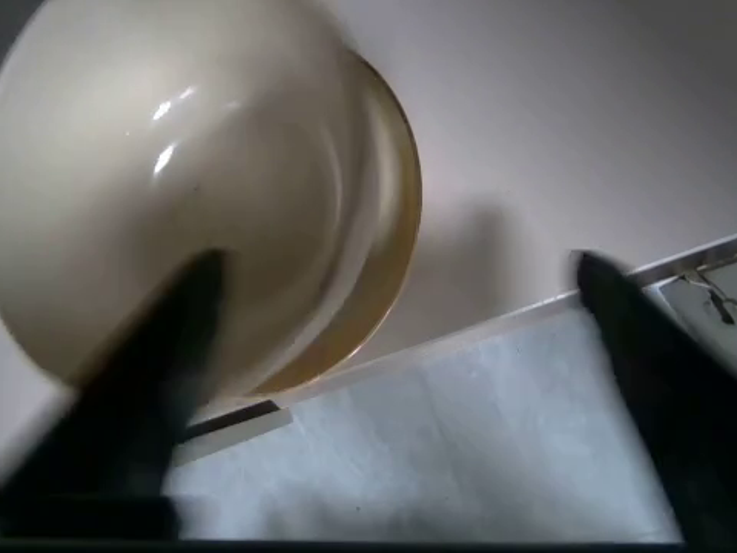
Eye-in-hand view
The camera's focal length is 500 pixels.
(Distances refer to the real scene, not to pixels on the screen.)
A straight line from the spot at column 515, row 166 to the spot at column 539, row 180 would be 1.2 cm long.
The spot at column 590, row 417 appears at a camera distance of 54.2 cm.
Between the spot at column 247, row 148 and the spot at column 515, row 166, the one lying at greater depth is the spot at column 515, row 166.
